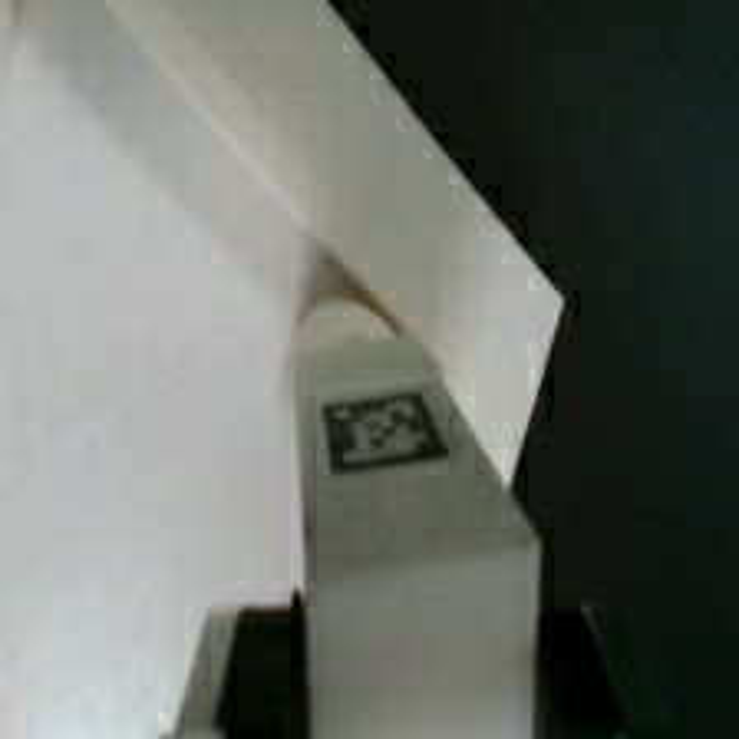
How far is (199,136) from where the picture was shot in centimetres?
15.0

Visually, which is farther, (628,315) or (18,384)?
(628,315)

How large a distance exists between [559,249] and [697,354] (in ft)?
0.216

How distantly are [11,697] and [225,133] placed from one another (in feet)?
0.368

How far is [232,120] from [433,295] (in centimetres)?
5.8

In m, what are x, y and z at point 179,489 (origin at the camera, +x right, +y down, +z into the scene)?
(-0.059, 0.021, 0.157)

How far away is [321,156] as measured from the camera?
13.1 centimetres

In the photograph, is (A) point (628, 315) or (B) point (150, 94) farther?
(A) point (628, 315)

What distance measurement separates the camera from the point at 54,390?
146 mm

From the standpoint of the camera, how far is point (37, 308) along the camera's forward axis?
14.3 centimetres

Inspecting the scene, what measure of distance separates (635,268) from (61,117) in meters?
0.187

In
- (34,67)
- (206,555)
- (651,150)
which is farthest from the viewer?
(651,150)

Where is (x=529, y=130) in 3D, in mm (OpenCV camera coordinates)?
(52, -44, 177)

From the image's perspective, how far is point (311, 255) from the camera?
16.1cm

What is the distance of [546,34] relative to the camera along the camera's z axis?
175 mm

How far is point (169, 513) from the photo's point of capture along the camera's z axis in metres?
0.157

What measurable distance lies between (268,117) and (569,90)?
0.353 ft

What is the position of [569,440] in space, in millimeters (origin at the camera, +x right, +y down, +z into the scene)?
(71, 16, 190)

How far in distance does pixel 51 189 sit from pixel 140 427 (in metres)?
0.043

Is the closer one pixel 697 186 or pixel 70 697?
pixel 70 697

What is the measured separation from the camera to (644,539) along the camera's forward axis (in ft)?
0.663

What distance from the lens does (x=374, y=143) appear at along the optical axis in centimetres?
13.4

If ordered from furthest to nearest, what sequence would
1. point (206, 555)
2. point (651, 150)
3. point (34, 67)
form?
1. point (651, 150)
2. point (206, 555)
3. point (34, 67)
